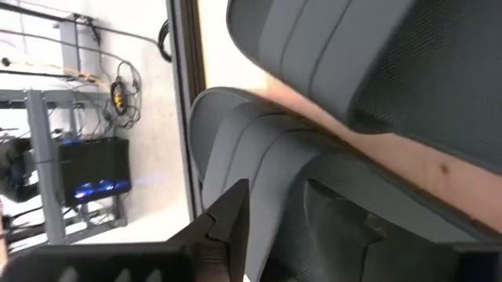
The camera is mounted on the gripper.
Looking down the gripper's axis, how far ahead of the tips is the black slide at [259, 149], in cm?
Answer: 1.2
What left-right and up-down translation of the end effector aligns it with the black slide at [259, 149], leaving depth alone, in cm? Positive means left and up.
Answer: (+0.7, +1.3)
